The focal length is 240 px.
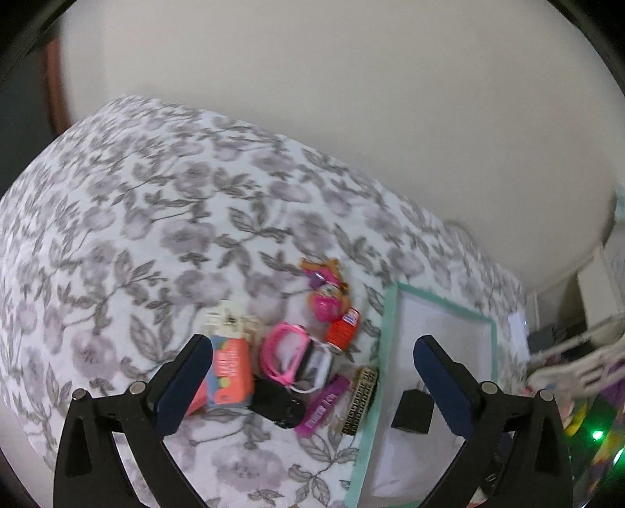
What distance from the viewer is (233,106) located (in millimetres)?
425

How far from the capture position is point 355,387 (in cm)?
23.7

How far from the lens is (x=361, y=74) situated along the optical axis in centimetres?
31.0

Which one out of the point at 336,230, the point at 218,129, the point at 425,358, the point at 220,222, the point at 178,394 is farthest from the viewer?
the point at 218,129

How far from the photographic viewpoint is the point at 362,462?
188 mm

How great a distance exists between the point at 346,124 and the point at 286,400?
0.454 m

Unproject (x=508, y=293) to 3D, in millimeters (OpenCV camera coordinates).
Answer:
(458, 59, 417)

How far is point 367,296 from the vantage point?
1.011ft

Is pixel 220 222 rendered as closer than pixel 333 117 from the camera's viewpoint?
Yes

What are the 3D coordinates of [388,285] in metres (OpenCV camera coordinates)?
(0.109, 0.025, 0.325)

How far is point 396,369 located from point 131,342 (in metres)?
0.313

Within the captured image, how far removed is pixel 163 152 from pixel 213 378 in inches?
14.84

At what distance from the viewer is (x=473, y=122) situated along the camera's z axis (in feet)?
0.967

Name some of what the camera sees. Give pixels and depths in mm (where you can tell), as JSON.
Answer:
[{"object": "pink band", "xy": [283, 353]}, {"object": "grey-flowered cloth", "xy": [164, 218], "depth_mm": 275}, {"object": "slim magenta stick", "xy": [324, 404], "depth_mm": 220}, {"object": "gold-toned comb-like strip", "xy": [361, 400], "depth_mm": 227}, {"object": "coral-orange box", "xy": [231, 375], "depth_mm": 182}]

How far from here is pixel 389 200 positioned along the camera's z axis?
41.3 centimetres

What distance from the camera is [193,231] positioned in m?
0.279

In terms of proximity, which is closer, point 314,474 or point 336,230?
point 314,474

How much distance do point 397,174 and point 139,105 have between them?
657 mm
